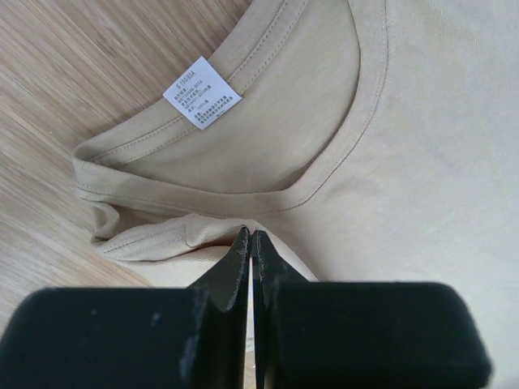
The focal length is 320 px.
Operator: how wide the white label at pixel (202, 92) is (cm)? Use a full sentence.
Robot: The width across the white label at pixel (202, 92) works out to 3.1 centimeters.
Operator: Tell me the distance between the white label at pixel (202, 92) and the collar at pixel (243, 198). Use cm. Use a full sentence.
Robot: The direct distance between the white label at pixel (202, 92) and the collar at pixel (243, 198) works out to 7.6 centimeters.
Operator: Of the collar at pixel (243, 198) and the white label at pixel (202, 92), which has the smaller depth? Use a full sentence.
Robot: In the depth comparison of the collar at pixel (243, 198) and the white label at pixel (202, 92), the closer one is the white label.
